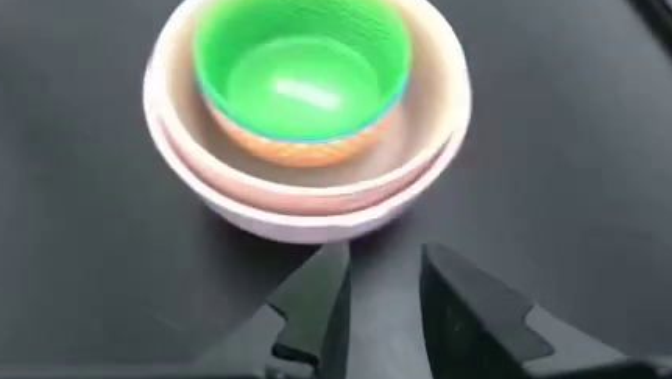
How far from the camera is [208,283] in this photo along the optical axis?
30.3 centimetres

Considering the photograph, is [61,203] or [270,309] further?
[61,203]

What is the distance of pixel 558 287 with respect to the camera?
0.31m

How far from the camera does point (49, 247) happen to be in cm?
31.1

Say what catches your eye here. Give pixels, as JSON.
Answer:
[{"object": "bright green bowl", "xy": [297, 50]}]

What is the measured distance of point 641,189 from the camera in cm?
35.4

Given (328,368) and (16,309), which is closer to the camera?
(328,368)

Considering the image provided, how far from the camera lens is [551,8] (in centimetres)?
45.6

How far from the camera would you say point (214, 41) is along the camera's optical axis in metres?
0.29

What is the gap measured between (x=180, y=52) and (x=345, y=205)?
13.4 cm

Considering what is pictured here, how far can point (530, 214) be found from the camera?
0.34 meters

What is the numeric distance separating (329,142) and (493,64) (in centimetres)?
21.8

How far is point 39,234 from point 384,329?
22.2cm

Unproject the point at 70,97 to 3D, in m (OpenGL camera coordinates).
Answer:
(-0.198, 0.069, -0.371)

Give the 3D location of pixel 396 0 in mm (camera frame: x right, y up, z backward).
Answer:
(36, 113, -299)

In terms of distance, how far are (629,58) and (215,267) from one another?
1.234ft

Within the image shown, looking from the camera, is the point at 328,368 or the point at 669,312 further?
the point at 669,312

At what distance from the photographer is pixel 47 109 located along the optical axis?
36.5cm
